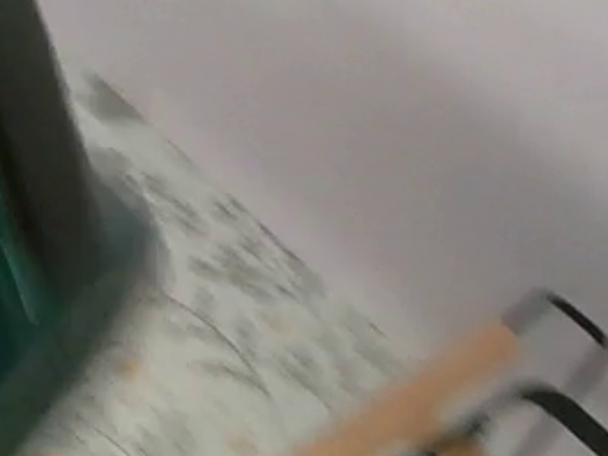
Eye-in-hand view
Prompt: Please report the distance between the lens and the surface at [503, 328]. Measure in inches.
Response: 15.1 in

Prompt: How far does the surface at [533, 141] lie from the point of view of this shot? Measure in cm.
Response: 46.8 cm

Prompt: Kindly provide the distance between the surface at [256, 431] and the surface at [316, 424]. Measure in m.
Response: 0.035 m

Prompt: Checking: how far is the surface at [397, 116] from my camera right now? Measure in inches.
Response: 20.7 in

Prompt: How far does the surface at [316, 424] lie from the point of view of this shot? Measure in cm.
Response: 56.5 cm

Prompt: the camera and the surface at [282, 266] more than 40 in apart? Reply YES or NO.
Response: NO

